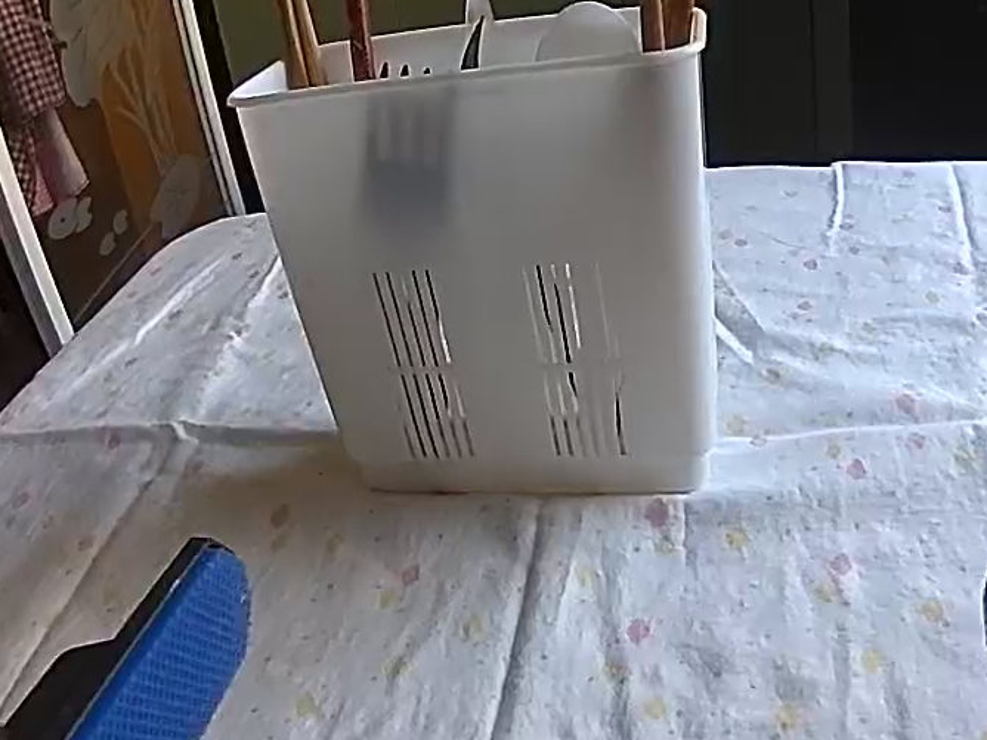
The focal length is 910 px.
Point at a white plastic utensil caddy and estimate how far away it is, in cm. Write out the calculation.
Pixel: (494, 242)
Opposite edges: (285, 264), (708, 251)
Size in pixels = sqrt((708 - 285)^2 + (264 - 251)^2) = 423 px
Actual size: about 13.7 cm
Depth = focal length * actual size / size in pixels = 910 * 13.7 / 423 = 29.5 cm
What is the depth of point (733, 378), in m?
0.377
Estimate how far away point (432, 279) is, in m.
0.282
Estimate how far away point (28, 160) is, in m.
1.127
